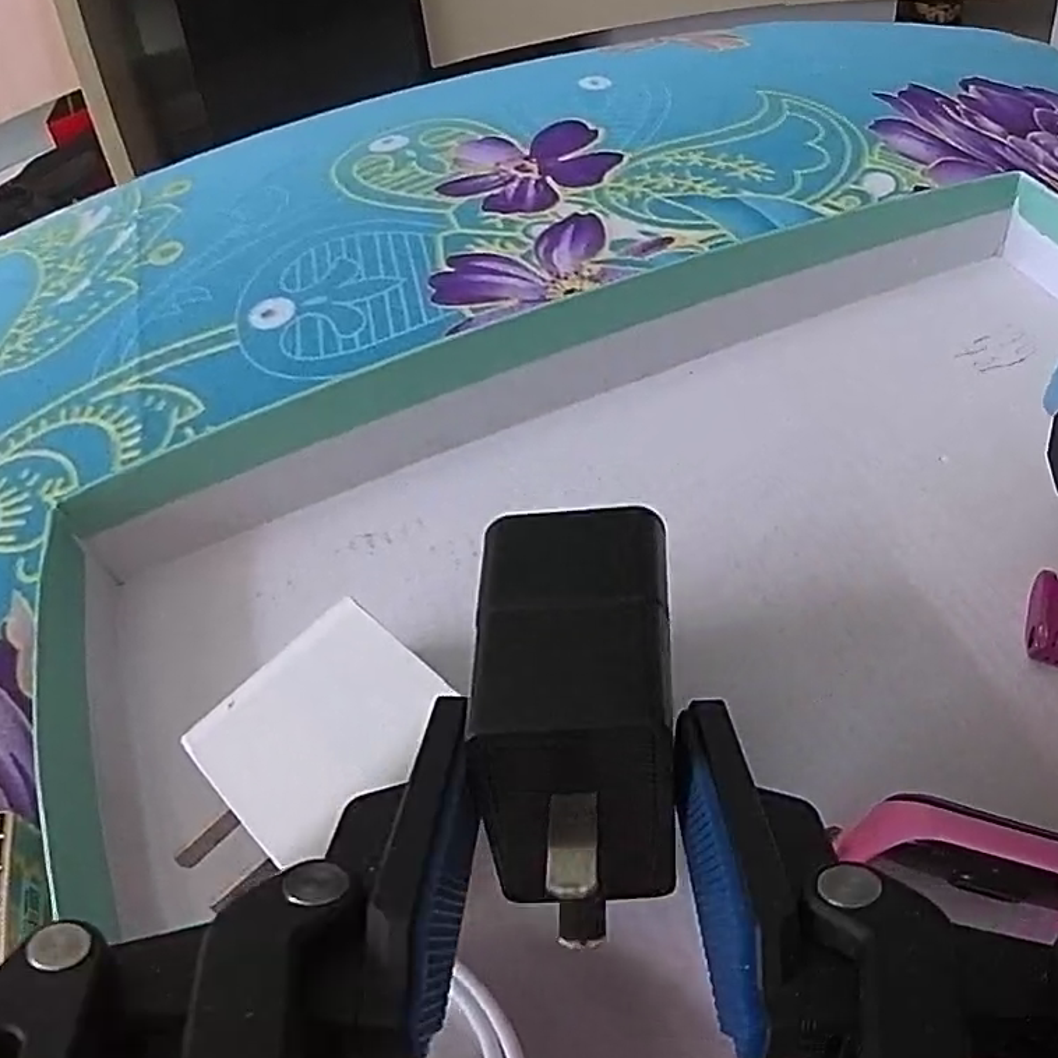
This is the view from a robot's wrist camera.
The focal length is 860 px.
will need to grip the black plug adapter located at 568,719, how wide is it around 2.5 centimeters
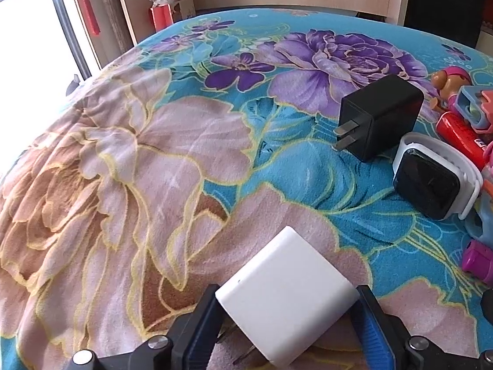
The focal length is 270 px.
will need to grip the white charger located at 288,295, how wide is it around 4.1 centimeters
